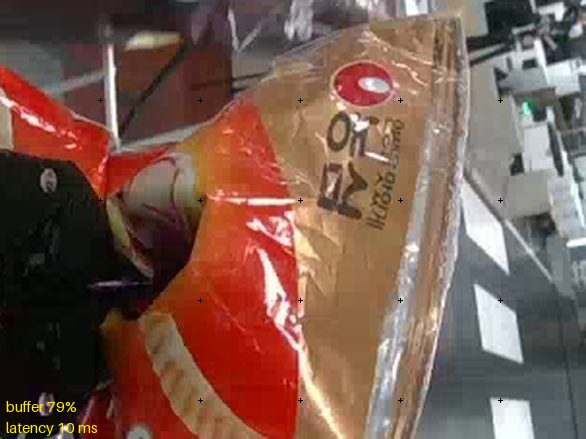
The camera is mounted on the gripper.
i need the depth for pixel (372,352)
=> approximately 5.3 in
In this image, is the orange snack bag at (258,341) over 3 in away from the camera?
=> yes
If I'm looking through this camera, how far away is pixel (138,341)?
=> approximately 5.7 in
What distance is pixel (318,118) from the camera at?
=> approximately 5.7 in
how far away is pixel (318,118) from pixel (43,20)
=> approximately 5.5 in
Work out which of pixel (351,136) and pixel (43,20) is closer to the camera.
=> pixel (351,136)
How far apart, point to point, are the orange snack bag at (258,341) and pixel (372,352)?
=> approximately 0.8 in
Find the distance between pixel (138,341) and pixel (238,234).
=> approximately 1.1 in
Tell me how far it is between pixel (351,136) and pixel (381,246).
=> approximately 0.8 in
